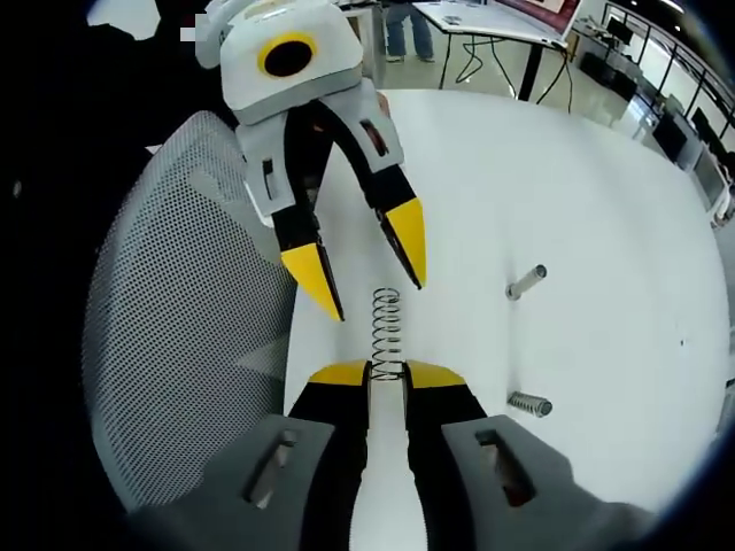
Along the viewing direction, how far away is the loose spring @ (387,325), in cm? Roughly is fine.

21

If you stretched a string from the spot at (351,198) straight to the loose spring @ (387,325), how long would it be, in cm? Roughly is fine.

15

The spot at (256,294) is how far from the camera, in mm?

223

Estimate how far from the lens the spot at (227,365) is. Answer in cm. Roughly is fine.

19

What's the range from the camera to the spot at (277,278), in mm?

247

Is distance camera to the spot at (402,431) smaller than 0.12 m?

No

